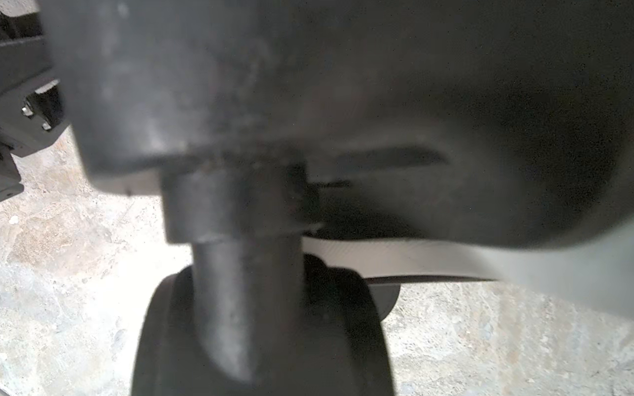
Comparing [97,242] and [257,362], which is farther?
[97,242]

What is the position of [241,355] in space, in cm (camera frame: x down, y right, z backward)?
(2.2, -1.1, -4.8)

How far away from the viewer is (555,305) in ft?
0.813

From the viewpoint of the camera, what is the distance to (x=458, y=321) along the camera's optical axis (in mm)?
247

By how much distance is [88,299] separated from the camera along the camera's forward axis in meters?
0.245

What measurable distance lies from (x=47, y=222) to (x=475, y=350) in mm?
341

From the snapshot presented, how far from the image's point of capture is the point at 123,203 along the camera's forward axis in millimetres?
246

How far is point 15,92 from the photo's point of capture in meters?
0.121

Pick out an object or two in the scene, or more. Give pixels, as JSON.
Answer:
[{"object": "blurred black wheel", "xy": [260, 60]}]

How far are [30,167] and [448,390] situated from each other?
0.363 metres

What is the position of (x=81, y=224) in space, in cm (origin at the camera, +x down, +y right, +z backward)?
(2.1, -19.6, -24.6)

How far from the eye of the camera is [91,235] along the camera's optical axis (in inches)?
9.68

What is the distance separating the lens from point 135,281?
246mm

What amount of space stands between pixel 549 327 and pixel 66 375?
363mm

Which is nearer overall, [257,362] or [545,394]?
[257,362]

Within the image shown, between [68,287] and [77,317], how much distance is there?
25 millimetres

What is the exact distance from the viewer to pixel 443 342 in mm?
247
